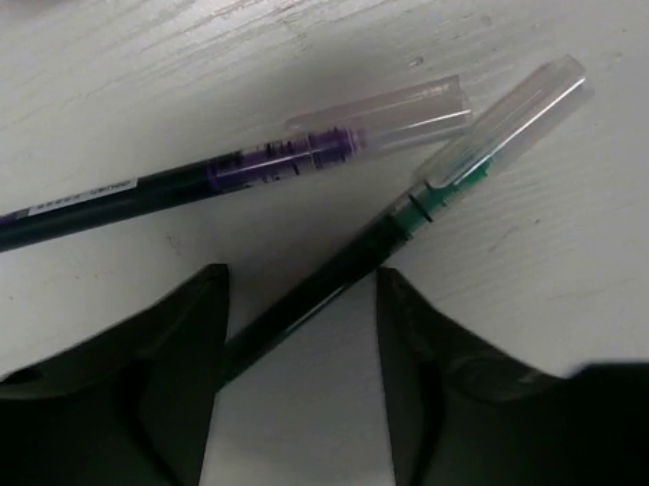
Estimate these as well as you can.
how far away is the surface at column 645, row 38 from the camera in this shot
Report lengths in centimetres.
13.2
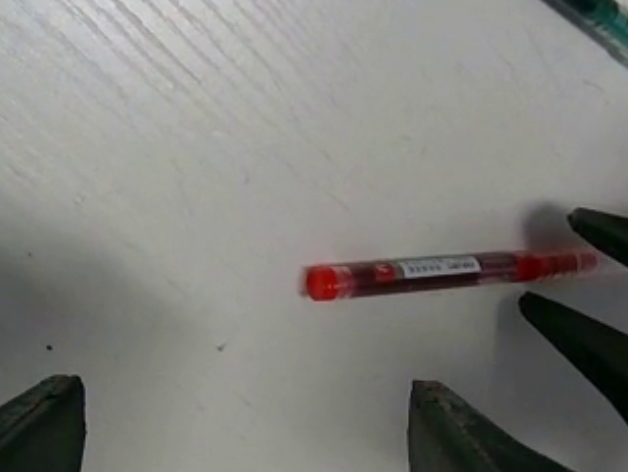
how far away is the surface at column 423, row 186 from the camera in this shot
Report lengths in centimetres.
24.0
